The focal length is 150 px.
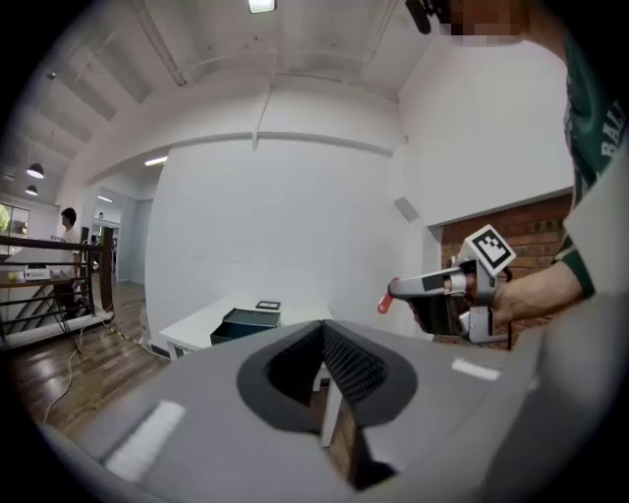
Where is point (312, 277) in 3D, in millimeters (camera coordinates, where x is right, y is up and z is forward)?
(-25, -193, 1034)

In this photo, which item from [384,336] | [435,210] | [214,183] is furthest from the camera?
[214,183]

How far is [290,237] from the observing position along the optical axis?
103.5 centimetres

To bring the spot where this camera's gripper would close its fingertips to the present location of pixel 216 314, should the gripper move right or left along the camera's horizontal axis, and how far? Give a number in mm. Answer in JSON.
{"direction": "left", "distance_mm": 559}

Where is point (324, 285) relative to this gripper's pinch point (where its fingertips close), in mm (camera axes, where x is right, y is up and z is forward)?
(58, -198, 928)

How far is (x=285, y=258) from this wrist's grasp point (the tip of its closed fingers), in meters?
0.941

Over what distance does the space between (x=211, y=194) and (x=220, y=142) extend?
517 mm

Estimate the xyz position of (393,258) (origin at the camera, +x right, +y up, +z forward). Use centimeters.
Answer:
(61.5, -6.8, 108.9)

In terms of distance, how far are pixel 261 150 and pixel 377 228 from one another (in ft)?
3.708

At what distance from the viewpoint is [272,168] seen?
3.432 ft

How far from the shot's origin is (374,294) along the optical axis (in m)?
1.064

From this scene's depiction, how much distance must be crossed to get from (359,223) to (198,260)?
127.4cm

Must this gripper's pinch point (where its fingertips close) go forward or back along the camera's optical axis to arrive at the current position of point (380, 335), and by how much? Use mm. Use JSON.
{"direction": "back", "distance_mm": 30}

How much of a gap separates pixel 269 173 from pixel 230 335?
42.89 inches

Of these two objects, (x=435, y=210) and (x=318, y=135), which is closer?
(x=435, y=210)

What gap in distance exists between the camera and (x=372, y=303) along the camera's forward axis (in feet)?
3.476

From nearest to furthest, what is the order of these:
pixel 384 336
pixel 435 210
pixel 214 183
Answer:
pixel 384 336 → pixel 435 210 → pixel 214 183

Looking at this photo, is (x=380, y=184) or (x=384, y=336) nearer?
(x=384, y=336)

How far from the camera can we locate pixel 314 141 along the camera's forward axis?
42.65 inches

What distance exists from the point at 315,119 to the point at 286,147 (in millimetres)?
385

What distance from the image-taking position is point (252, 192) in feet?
3.367

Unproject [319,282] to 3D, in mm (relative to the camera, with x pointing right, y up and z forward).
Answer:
(30, -229, 1036)

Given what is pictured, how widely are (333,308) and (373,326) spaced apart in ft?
1.226

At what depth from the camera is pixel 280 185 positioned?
104.5 centimetres

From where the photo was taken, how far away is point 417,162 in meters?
1.007

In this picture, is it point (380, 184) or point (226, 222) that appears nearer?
point (226, 222)

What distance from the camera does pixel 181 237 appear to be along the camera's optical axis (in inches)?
37.95
